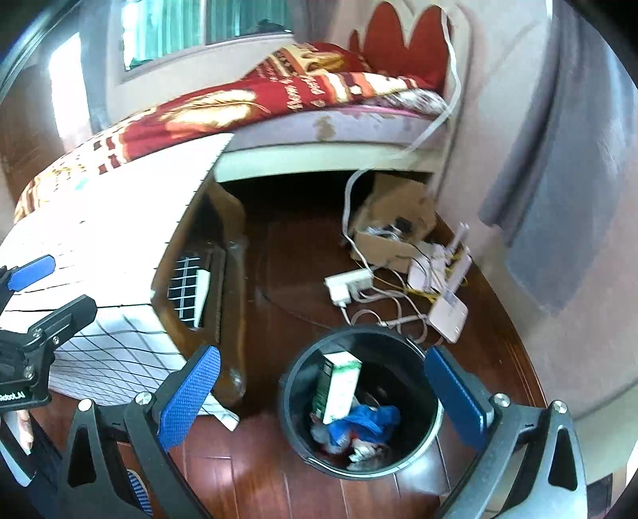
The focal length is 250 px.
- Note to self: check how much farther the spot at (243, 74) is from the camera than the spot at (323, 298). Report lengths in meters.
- 0.629 m
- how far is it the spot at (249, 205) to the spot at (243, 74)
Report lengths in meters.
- 1.304 m
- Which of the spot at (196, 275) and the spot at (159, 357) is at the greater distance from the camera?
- The spot at (196, 275)
